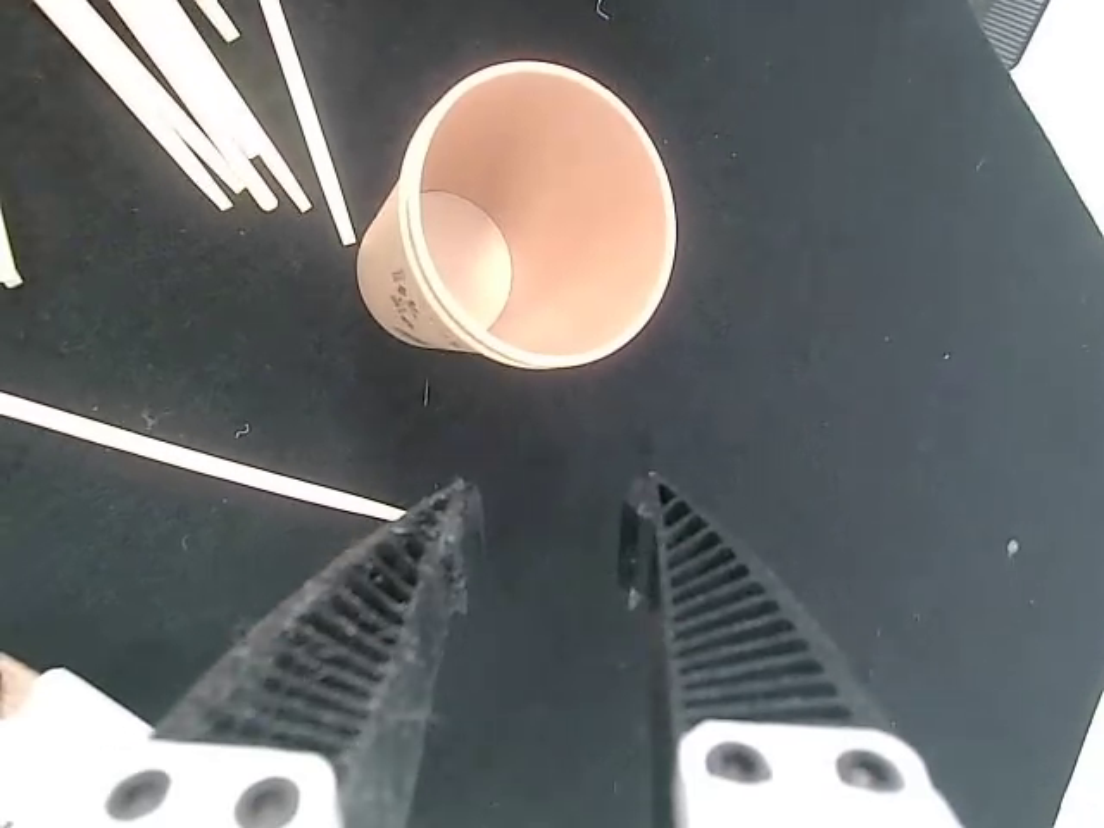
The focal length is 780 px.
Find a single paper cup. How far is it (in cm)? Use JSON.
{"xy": [537, 226], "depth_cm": 26.6}
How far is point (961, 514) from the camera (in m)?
0.424
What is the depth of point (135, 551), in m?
0.240
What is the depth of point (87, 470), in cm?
23.4
